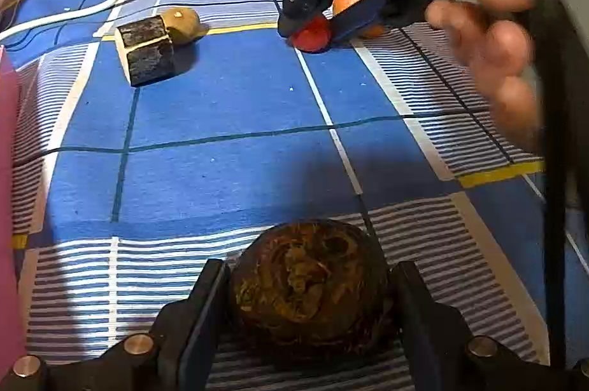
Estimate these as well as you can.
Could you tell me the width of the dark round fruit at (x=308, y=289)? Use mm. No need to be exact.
The dark round fruit at (x=308, y=289): about 45 mm.
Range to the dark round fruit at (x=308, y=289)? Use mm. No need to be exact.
I'd say 95 mm.
